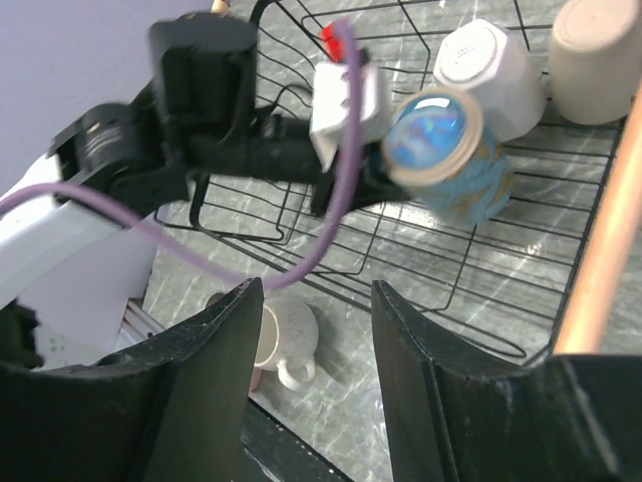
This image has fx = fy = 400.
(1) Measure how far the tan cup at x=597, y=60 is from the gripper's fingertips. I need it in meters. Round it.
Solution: The gap is 0.29 m.
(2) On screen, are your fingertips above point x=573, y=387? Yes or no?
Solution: Yes.
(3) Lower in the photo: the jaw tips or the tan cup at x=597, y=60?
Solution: In the photo, the jaw tips appear lower than the tan cup at x=597, y=60.
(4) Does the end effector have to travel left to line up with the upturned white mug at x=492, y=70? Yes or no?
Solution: No.
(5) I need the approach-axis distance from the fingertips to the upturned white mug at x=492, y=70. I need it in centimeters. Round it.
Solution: It's 23 cm.
